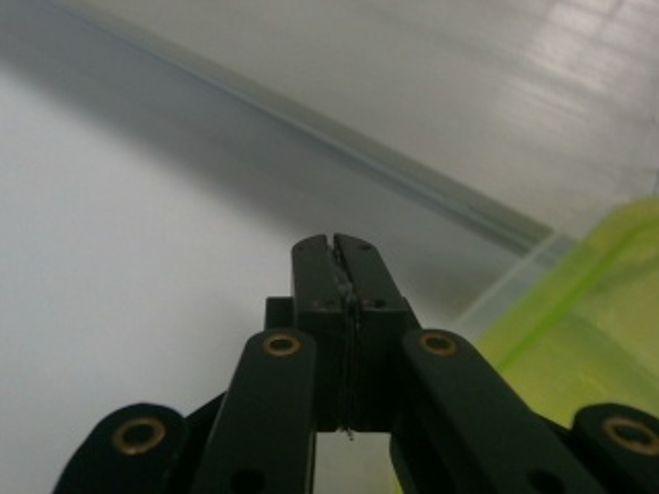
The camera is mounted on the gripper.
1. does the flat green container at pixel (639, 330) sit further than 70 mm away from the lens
Yes.
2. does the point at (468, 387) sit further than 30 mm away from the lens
Yes.
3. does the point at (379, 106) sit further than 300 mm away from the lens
No.
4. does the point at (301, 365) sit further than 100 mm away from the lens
No.
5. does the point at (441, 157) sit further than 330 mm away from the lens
No.
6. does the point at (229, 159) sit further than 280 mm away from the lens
No.
